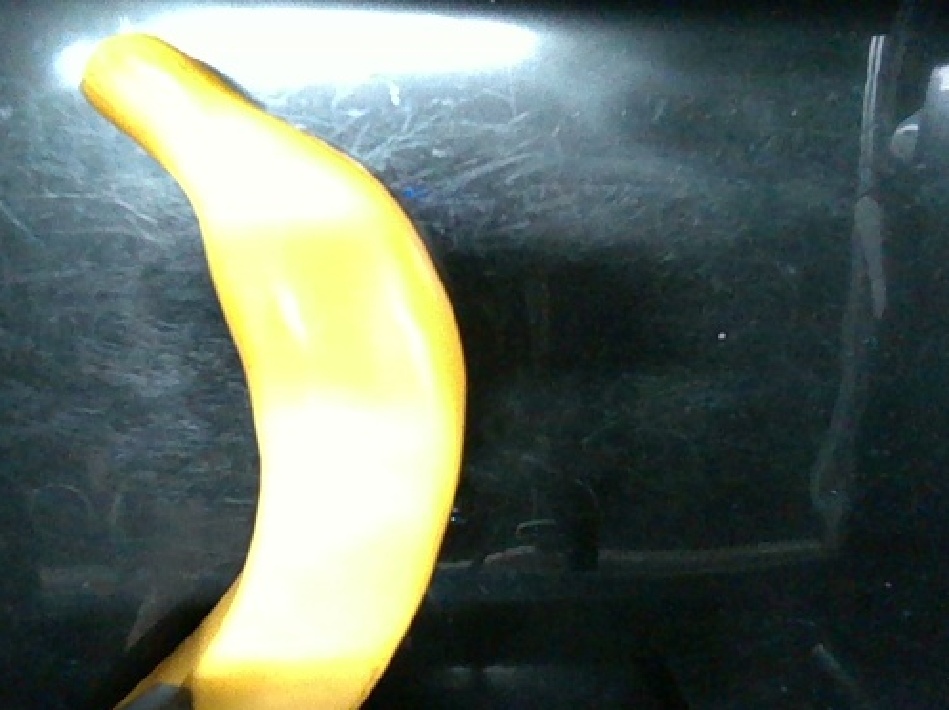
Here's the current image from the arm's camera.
(1) Where does the banana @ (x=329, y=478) sit relative to the end effector, in its frame, along all three axes?
A: left 1.2 cm / down 4.9 cm / back 2.9 cm B: left 1.2 cm / up 4.9 cm / back 2.9 cm
Solution: B
